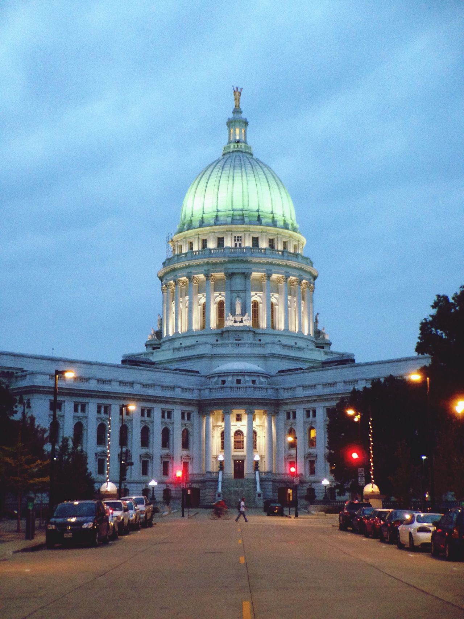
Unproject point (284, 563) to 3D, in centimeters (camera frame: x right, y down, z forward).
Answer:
(161, 773, 3034)

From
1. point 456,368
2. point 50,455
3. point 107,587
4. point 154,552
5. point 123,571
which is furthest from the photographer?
point 50,455

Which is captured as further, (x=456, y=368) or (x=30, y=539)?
(x=456, y=368)

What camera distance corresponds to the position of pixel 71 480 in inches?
2557

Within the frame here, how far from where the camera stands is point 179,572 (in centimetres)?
2747

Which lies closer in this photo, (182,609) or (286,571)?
(182,609)

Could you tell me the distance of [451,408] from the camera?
214 feet

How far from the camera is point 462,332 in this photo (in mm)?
62281

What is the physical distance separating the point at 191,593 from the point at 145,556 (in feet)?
39.8

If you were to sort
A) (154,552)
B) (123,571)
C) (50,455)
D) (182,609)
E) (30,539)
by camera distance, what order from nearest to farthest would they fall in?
(182,609), (123,571), (154,552), (30,539), (50,455)

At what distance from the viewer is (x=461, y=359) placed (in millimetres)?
61281

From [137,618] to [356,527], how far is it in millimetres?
35958

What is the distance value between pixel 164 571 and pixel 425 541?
1281 centimetres

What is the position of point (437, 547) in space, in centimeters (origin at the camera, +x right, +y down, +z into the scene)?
(703, 811, 3400)

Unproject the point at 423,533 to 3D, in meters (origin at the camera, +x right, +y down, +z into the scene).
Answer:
(7.08, 8.30, 36.88)

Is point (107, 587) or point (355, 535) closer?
point (107, 587)

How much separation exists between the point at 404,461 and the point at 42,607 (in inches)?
2122

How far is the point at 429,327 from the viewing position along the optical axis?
221 feet

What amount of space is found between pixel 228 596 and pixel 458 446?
3930 centimetres

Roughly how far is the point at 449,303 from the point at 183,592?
47.3 metres

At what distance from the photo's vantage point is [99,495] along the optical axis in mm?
74000

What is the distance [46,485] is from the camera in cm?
6081

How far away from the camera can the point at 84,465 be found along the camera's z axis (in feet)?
237
